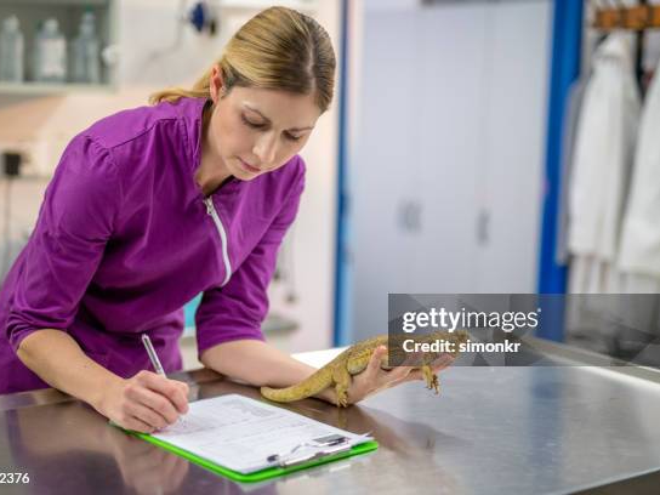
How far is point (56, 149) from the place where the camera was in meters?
3.31

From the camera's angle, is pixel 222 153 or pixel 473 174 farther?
pixel 473 174

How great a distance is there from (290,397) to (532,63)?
11.1ft

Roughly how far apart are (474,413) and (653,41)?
3.06 meters

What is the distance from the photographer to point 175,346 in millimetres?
1999

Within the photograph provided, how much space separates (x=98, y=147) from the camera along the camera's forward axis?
1537 mm

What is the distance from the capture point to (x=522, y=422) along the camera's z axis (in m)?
1.50

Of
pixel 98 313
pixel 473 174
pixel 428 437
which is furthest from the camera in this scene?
pixel 473 174

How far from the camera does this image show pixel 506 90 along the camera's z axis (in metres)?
4.71

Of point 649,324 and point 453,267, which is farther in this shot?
point 453,267

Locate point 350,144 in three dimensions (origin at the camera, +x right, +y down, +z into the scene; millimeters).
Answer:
(88, -451, 4056)

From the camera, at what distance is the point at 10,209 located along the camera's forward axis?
3294 mm

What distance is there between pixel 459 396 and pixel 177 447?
0.56 meters

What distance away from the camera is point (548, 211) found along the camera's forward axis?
4271 mm

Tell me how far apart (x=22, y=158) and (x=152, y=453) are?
2179 millimetres

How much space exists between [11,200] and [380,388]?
2176 millimetres

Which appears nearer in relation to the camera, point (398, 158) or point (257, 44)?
point (257, 44)

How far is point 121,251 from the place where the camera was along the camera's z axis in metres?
1.61

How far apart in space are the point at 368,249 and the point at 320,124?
1717 mm

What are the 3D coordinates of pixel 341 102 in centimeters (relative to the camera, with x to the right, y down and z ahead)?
(5, -63, 399)

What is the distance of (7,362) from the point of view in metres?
1.81

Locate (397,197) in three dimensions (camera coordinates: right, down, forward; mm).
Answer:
(384, -288, 5262)

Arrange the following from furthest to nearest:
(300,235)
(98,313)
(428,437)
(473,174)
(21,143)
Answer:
(473,174)
(300,235)
(21,143)
(98,313)
(428,437)
